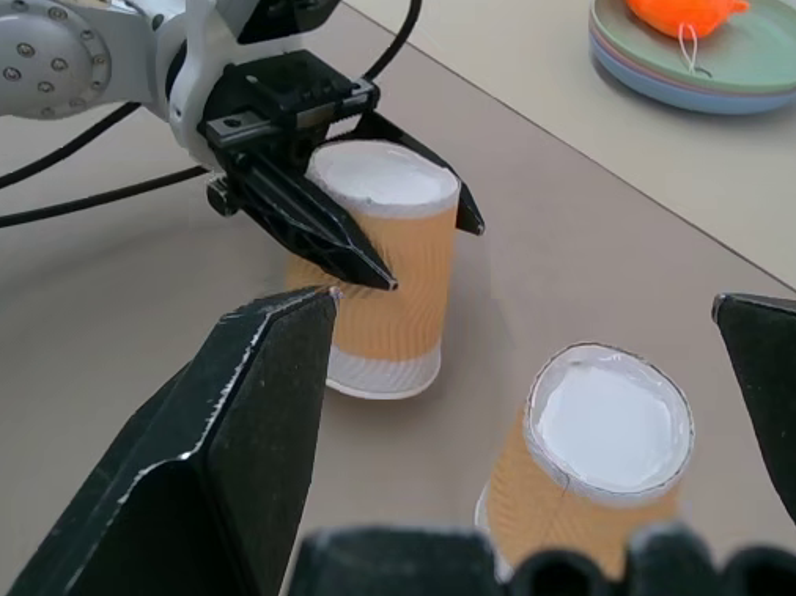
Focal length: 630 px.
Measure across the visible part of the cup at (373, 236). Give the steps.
Physical size ≈ 10.7 cm
Opposite edges: (355, 395), (384, 142)
Apparent size = √((384 − 355)² + (395 − 142)²) = 255 px
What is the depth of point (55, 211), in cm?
32.1
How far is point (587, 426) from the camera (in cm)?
18.4
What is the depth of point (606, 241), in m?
0.371
